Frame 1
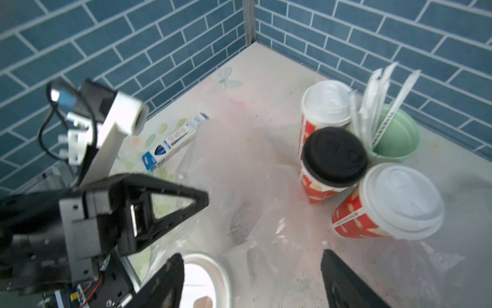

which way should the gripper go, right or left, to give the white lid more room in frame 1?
left

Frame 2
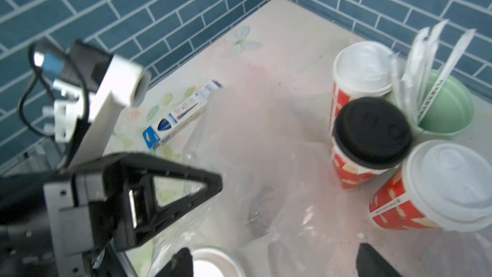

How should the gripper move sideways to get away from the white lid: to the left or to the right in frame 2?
left

